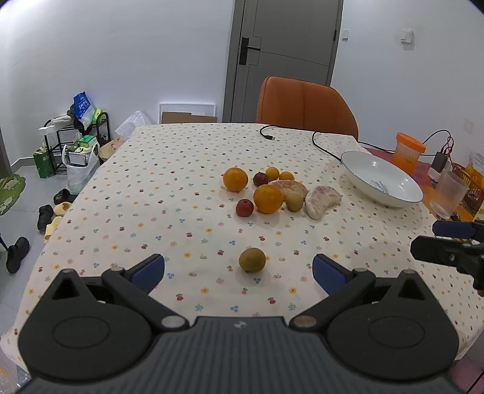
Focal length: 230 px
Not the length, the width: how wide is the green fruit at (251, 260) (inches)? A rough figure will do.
1in
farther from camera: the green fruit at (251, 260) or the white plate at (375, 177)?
the white plate
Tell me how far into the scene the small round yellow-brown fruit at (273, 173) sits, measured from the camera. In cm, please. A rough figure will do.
38cm
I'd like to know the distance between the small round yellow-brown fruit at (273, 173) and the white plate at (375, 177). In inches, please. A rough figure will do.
11in
